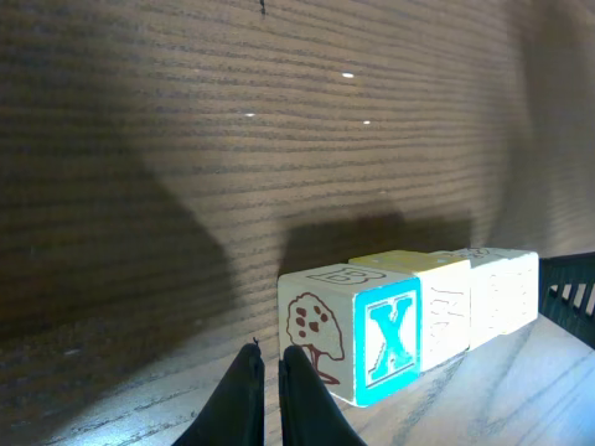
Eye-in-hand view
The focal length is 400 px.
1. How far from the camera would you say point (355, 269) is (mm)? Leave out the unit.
129
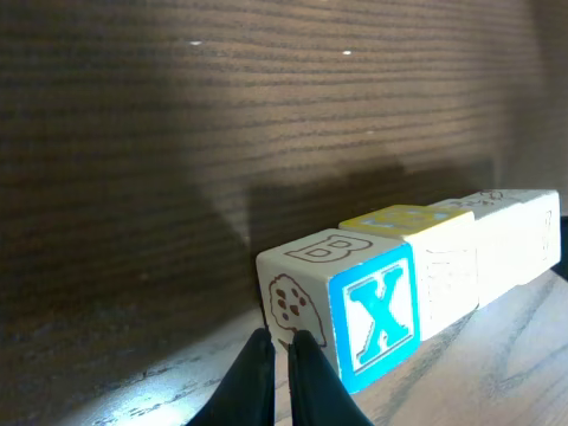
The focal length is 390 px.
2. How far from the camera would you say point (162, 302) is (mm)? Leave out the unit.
95
